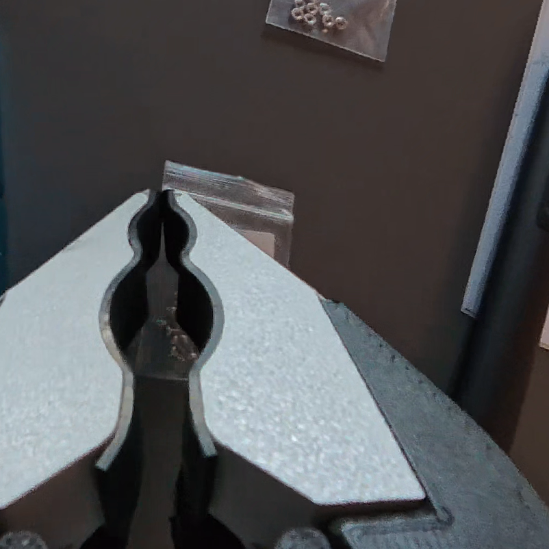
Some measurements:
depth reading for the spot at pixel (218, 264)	10.5 centimeters
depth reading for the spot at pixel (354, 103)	18.2 centimeters
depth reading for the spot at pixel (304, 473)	7.1 centimeters
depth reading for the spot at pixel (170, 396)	15.1 centimeters
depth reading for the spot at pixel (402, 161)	18.4 centimeters
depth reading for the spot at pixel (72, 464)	6.6 centimeters
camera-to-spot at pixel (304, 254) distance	16.9 centimeters
